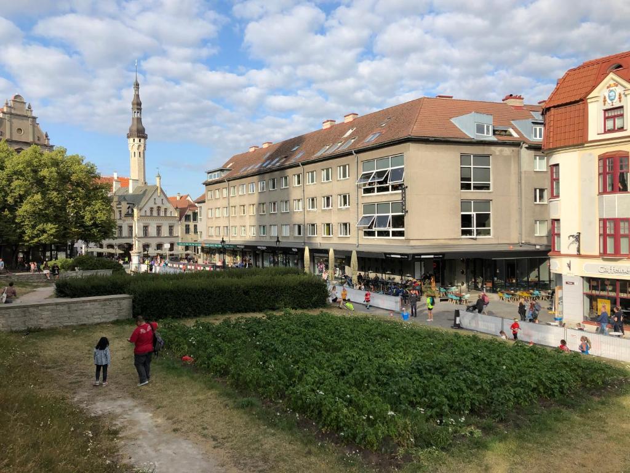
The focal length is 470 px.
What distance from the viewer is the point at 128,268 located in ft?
208

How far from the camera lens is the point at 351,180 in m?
42.8

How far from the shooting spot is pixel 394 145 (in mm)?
37750

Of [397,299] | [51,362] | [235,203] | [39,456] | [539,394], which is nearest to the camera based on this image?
[39,456]

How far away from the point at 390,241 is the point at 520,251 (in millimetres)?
10285

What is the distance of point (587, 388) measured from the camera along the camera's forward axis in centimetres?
1282

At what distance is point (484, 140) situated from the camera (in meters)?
37.4

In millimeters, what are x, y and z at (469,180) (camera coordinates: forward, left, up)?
(37688, -12282, 4486)

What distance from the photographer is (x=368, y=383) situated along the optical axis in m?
11.4

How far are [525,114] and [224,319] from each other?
3489cm

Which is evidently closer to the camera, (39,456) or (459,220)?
(39,456)

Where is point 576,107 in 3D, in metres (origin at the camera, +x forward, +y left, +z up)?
(25.41, -14.03, 6.92)

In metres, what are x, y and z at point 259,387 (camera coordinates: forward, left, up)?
(11.72, 1.36, -3.73)

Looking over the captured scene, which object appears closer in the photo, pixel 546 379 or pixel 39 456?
pixel 39 456

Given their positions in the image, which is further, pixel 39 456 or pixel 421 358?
pixel 421 358

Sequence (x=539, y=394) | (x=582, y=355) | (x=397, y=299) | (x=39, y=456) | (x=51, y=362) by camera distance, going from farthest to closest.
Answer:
(x=397, y=299) → (x=582, y=355) → (x=51, y=362) → (x=539, y=394) → (x=39, y=456)

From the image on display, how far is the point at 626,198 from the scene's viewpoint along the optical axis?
23125mm

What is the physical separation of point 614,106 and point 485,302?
12.0 metres

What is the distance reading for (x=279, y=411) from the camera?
1055cm

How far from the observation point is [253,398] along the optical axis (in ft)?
36.4

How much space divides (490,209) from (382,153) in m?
9.81

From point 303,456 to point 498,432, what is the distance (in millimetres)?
4135

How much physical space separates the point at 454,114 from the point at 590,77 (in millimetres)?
14742
